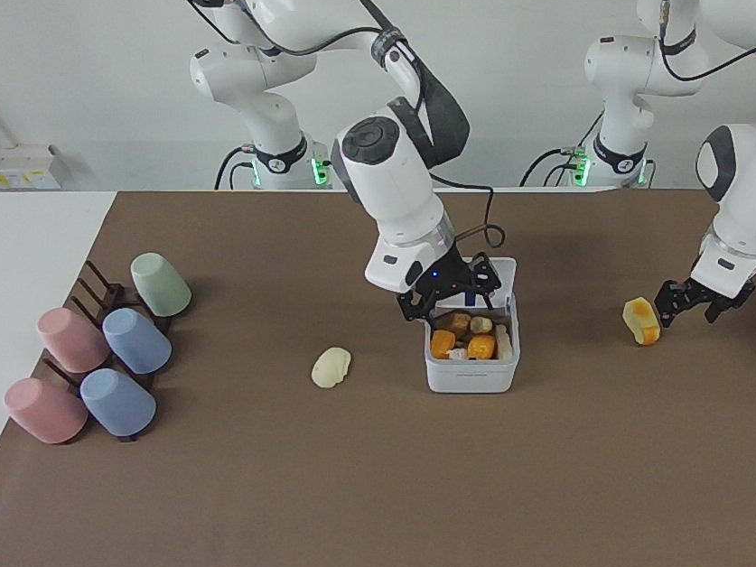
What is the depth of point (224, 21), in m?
0.97
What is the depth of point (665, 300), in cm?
85.2
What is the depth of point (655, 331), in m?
0.99
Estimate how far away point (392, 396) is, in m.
0.95
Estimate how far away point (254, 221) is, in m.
1.18
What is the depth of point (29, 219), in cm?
116.1
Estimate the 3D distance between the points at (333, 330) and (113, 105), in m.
1.30
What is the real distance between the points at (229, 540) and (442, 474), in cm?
32.2
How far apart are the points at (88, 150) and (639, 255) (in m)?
1.83
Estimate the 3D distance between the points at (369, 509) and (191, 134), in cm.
153.0
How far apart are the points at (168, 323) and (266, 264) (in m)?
0.21
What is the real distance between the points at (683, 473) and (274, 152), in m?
1.06
